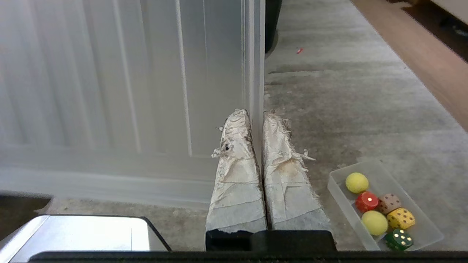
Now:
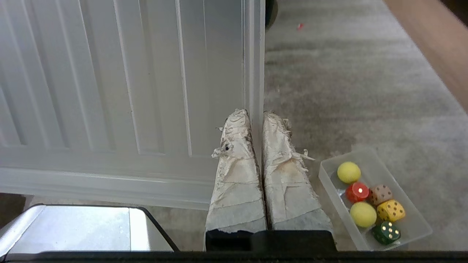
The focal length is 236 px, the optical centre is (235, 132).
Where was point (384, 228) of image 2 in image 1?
[396, 235]
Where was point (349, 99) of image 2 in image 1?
[351, 115]
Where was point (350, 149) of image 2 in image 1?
[355, 161]
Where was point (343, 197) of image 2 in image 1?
[354, 207]
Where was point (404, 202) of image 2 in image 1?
[413, 209]
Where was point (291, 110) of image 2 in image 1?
[297, 126]
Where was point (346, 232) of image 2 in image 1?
[358, 241]
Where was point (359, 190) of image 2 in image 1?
[369, 199]
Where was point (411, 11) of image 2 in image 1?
[401, 37]
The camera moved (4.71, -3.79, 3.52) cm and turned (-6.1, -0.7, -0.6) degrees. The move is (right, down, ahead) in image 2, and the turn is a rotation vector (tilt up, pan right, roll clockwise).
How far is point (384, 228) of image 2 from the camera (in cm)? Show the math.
Same point in image 1: (396, 235)
Lens distortion: small
Without the rotation = (396, 235) rotated by (6.1, 0.7, 0.6) degrees = (393, 209)
Disparity in y = 209 - 228 = -19 px
Pixels from centre = 209 - 132 = 77 px
Depth = (focal length * move down - pixels from centre * move ahead) / disparity = (236 * (-3.79) - 77 * 3.52) / (-19) = (-894.44 - 271.04) / (-19) = -1165.48 / (-19) = 61.3 cm
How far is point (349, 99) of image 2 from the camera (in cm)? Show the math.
Same point in image 1: (351, 115)
Lens distortion: small
Without the rotation = (351, 115) rotated by (6.1, 0.7, 0.6) degrees = (356, 91)
Disparity in y = 91 - 99 = -8 px, too small to triangulate
Depth by eye: about 92.9 cm
